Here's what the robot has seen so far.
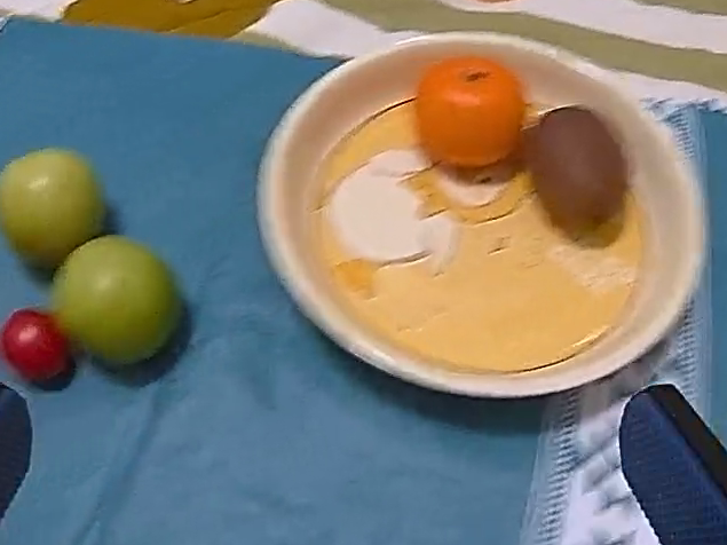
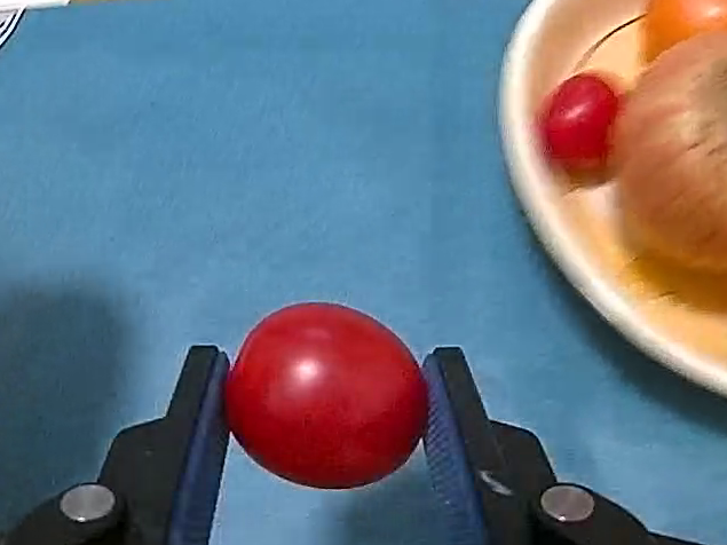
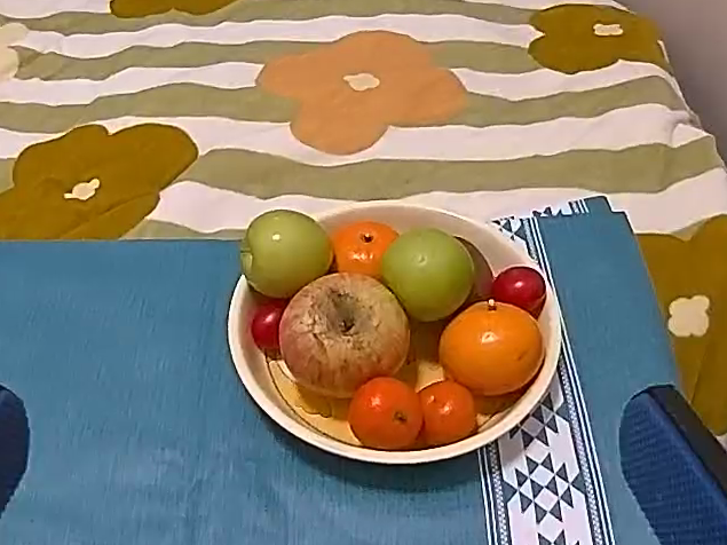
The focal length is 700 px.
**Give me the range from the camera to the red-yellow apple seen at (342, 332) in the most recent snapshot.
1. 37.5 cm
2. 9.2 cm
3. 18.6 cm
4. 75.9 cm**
1. 37.5 cm

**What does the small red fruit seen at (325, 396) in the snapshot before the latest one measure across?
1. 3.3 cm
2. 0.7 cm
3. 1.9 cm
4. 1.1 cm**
1. 3.3 cm

